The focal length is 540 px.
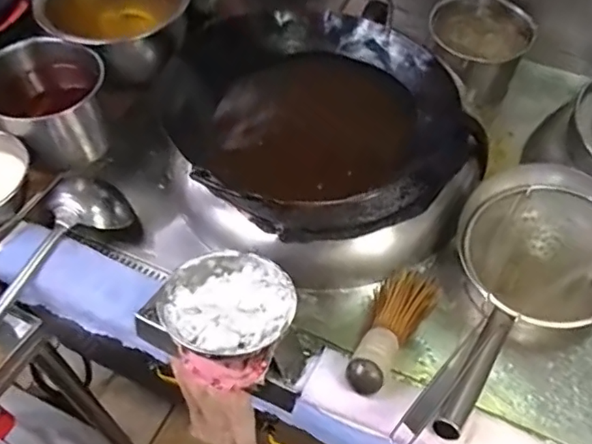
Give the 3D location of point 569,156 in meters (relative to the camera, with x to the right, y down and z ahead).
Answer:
(0.482, -0.113, 0.949)

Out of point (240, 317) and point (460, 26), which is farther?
point (460, 26)

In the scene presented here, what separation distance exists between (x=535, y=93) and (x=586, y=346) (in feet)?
1.746

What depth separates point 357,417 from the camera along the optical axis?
2.168 feet

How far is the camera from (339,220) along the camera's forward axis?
31.88 inches

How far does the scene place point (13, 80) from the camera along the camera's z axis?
0.968 m

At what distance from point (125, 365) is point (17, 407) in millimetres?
340

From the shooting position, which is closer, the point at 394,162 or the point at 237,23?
the point at 394,162

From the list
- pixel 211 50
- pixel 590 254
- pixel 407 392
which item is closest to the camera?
pixel 407 392

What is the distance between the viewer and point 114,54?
0.979 metres

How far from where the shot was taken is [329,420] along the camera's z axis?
26.59 inches

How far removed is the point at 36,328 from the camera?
0.797 metres

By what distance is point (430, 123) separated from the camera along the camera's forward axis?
0.801 metres

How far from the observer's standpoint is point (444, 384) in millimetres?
622

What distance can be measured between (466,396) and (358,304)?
25.9 centimetres

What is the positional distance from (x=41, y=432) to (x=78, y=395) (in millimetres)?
353

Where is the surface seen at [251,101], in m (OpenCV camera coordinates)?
(-0.072, -0.194, 0.902)

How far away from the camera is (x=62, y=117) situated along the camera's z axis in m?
0.879

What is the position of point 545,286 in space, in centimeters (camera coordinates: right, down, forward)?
(38.2, 10.0, 80.9)

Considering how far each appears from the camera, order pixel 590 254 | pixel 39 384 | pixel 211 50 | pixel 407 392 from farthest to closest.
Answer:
pixel 39 384
pixel 211 50
pixel 590 254
pixel 407 392

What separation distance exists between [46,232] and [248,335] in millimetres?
423

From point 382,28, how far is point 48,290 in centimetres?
69.6

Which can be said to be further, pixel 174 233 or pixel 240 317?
pixel 174 233
